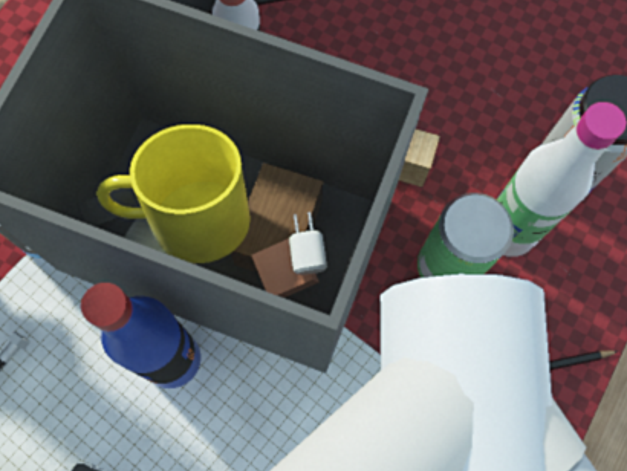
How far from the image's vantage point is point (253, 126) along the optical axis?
2.138 ft

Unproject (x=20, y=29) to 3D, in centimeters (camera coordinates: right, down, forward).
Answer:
(-34.1, -23.9, 77.7)

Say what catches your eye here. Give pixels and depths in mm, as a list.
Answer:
- bottle [141,335]: 480 mm
- bolt [5,357]: 632 mm
- block [277,211]: 646 mm
- can [467,237]: 567 mm

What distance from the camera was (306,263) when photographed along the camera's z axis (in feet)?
1.83

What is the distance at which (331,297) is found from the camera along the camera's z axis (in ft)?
2.20

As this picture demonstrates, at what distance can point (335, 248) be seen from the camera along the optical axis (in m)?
0.69

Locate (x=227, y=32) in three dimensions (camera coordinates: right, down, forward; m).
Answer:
(-0.068, -0.158, 0.523)

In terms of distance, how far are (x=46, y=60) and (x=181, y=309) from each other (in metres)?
0.24

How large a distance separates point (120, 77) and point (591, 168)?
1.466 feet

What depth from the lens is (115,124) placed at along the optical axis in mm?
680

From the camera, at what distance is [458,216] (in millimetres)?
574

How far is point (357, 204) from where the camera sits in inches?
27.75

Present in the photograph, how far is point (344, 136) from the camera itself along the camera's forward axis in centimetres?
60.2
